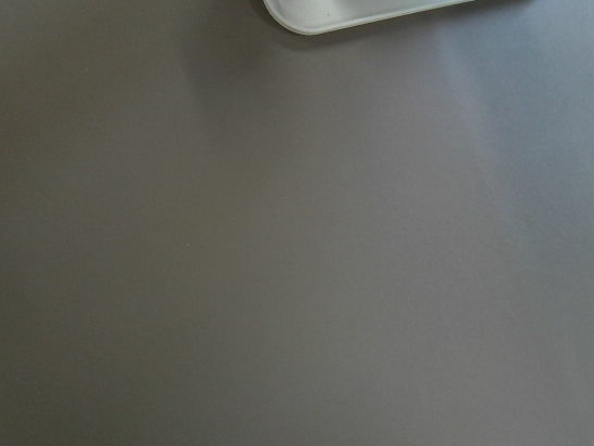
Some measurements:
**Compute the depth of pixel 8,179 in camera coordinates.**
It's 31.6 cm away.

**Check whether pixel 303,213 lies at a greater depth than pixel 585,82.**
No

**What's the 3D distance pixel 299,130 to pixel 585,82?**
That's roughly 29.0 cm.

